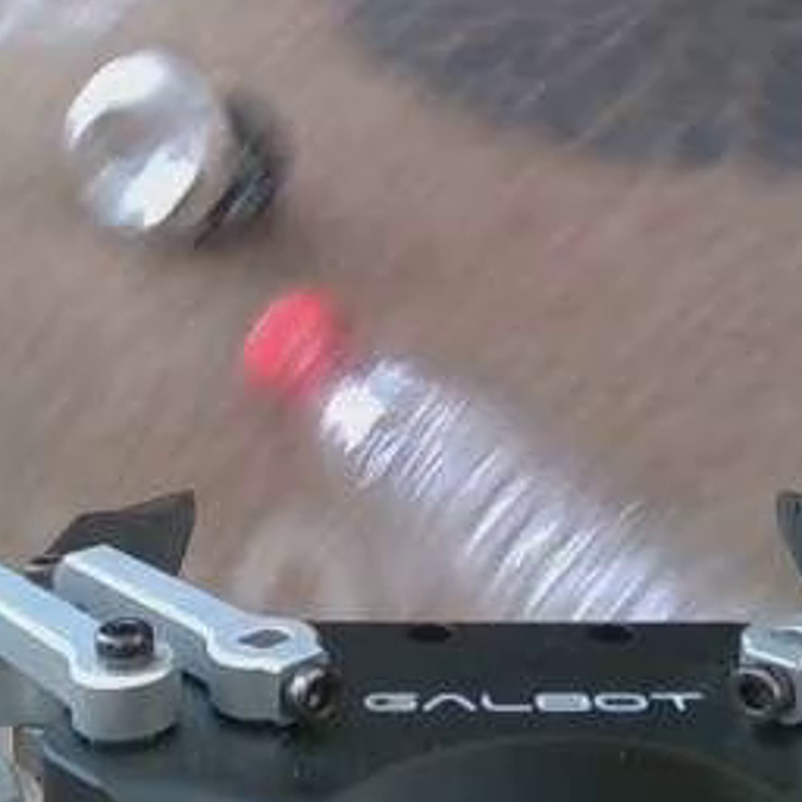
[INFO] more distant: the red cap or the bottle at column 177, row 161: the bottle
[INFO] the bottle at column 177, row 161 width estimate: 8.3 cm
[INFO] the red cap width (real): 3.3 cm
